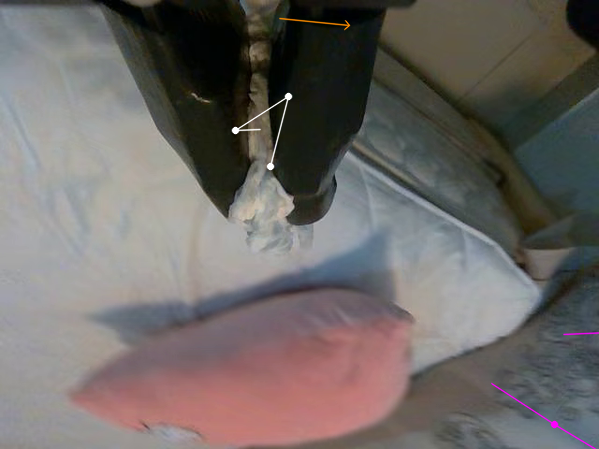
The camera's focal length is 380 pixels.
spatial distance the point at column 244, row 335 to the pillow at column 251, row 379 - 4.9 cm.
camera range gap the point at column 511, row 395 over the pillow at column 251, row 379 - 15.3 cm.
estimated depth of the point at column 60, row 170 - 35.7 cm.
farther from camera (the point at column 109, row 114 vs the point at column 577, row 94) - The point at column 577, row 94.
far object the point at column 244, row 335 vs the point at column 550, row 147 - The point at column 550, row 147.
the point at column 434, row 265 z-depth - 52.4 cm.
